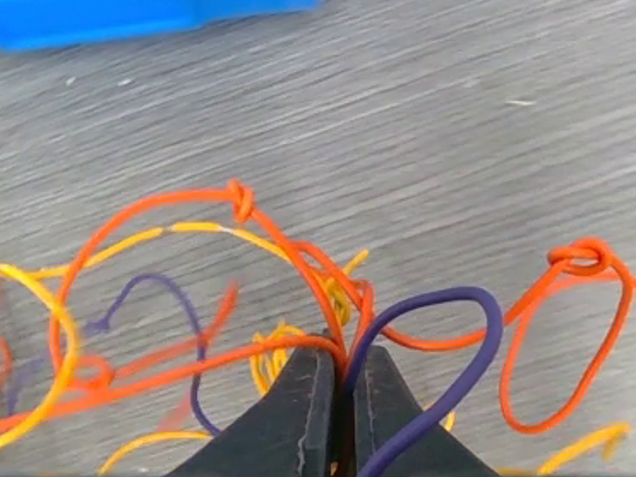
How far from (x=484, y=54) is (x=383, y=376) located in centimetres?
16.7

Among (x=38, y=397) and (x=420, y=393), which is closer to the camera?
(x=420, y=393)

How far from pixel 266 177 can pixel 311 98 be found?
0.106ft

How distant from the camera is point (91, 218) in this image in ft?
0.912

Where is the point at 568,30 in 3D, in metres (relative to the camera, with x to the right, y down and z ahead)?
(0.086, -0.071, 0.252)

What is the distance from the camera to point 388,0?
10.45 inches

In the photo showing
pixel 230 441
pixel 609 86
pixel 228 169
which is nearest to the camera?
pixel 230 441

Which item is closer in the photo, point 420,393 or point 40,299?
point 420,393

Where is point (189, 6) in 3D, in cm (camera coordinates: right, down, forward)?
(-4.0, -7.3, 24.0)

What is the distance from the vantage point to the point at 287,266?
0.858 feet

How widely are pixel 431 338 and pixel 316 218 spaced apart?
5.8 centimetres

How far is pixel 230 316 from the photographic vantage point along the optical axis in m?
0.263

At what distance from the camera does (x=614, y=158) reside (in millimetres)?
244

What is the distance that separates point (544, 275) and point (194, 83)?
14.2 cm

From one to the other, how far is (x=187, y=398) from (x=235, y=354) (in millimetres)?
26

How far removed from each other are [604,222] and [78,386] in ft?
0.635

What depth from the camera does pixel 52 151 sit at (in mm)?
284

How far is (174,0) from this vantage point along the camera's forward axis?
0.236m

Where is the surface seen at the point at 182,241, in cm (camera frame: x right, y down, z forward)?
(-4.8, 0.1, 27.0)

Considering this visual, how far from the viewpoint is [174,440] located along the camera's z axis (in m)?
0.262

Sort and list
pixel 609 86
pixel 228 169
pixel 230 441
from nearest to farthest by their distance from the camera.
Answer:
pixel 230 441 → pixel 609 86 → pixel 228 169

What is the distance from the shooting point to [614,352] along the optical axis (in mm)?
237

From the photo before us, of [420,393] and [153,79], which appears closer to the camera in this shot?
[420,393]
